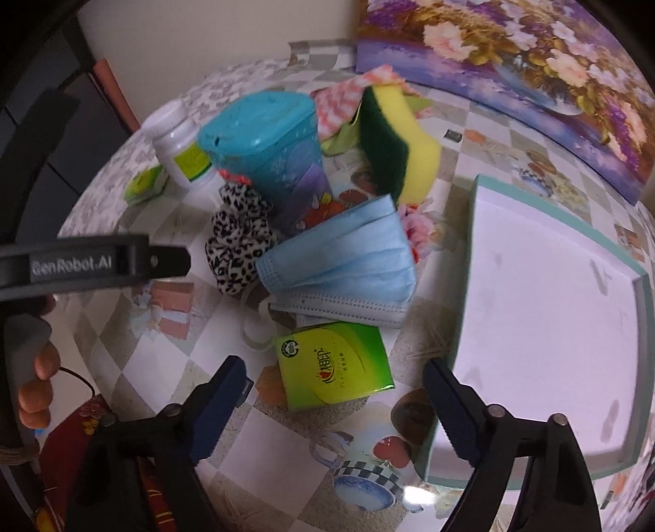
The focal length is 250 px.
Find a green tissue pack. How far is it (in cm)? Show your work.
Pixel: (333, 364)
Opposite edges: (322, 323), (341, 403)
Apparent span = √((341 - 322)² + (403 - 323)²) = 82 px
Physical span ≈ 4.8 cm
Depth = focal length × physical span / apparent span = 250 × 4.8 / 82 = 14.6 cm
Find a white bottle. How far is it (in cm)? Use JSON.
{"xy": [179, 152], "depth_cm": 19.2}
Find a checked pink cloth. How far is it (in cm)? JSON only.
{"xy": [344, 102], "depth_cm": 17.3}
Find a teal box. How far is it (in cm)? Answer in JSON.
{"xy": [265, 147], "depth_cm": 14.1}
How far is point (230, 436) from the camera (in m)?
0.147
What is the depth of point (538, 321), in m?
0.149
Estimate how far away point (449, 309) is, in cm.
16.6
